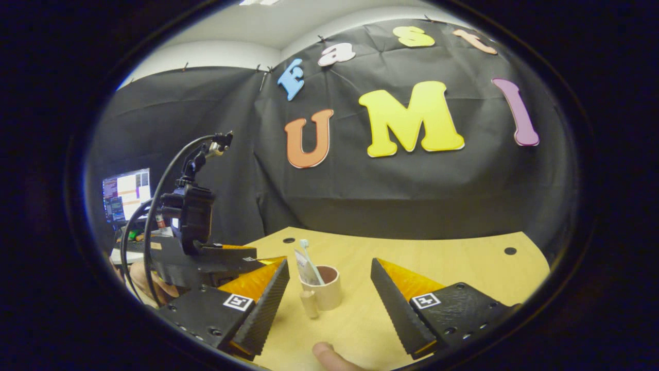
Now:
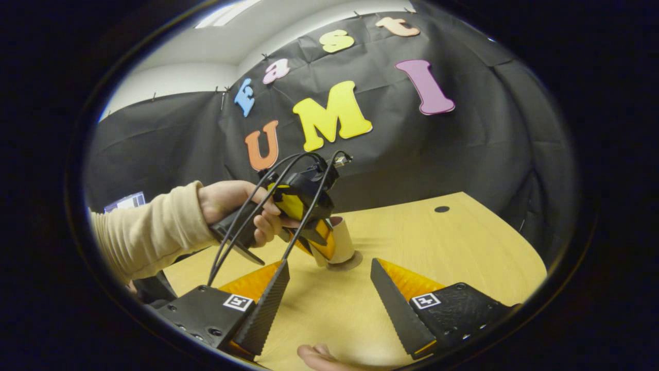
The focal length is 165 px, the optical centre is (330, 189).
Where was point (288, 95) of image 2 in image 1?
[352, 81]
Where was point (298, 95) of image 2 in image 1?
[367, 84]
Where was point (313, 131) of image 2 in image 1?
[385, 132]
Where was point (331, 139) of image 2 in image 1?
[409, 148]
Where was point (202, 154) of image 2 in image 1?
[229, 138]
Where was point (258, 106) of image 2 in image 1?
[307, 90]
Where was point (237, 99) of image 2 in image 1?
[281, 80]
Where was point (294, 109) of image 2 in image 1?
[361, 100]
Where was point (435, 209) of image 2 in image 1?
[505, 250]
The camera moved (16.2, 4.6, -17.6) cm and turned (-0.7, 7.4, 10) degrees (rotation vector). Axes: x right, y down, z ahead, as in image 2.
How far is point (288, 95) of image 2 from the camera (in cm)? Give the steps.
Match in image 1: (352, 81)
Lens distortion: too large to triangulate
Depth by eye ≈ 74.6 cm
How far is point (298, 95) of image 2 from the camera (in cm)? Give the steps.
Match in image 1: (367, 84)
Lens distortion: too large to triangulate
Depth by eye ≈ 71.4 cm
